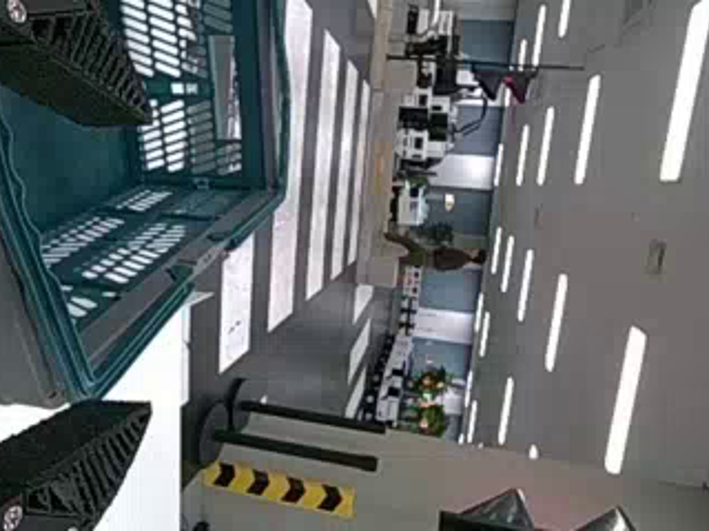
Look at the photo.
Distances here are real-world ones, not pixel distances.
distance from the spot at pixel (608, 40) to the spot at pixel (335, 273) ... 4.02 m
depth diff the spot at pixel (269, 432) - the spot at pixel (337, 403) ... -3.52 m
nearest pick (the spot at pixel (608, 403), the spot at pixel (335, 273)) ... The spot at pixel (608, 403)
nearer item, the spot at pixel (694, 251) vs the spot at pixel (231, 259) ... The spot at pixel (231, 259)
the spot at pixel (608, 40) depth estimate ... 5.48 m
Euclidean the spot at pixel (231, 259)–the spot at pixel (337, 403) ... 4.42 m
